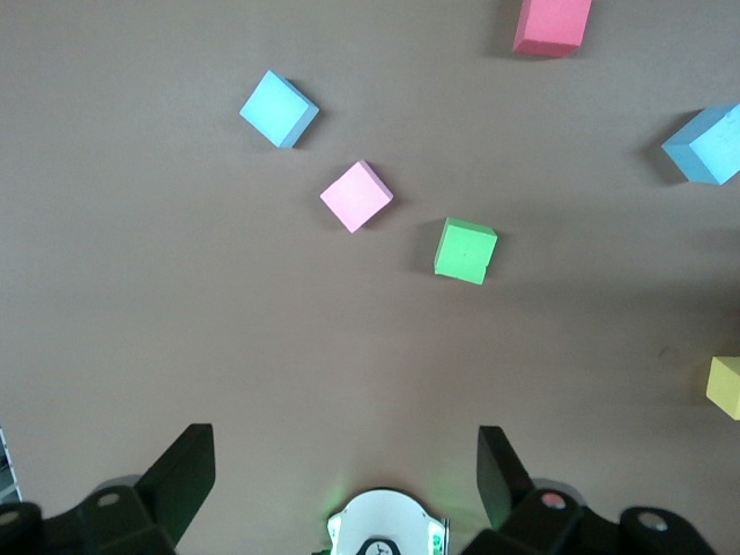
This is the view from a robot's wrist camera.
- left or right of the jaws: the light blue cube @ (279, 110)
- left
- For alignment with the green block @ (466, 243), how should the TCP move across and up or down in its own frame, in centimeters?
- 12.0 cm to the right, then 7.6 cm up
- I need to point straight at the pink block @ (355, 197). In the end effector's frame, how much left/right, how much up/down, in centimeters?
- 1.2 cm to the left, then 13.0 cm up
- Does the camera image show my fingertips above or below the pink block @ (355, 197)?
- below
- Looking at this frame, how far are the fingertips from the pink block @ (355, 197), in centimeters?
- about 40.2 cm
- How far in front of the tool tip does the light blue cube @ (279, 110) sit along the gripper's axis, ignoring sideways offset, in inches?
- about 14.5 in
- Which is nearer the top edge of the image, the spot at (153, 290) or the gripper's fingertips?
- the spot at (153, 290)
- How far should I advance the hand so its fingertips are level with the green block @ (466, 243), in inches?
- about 14.8 in
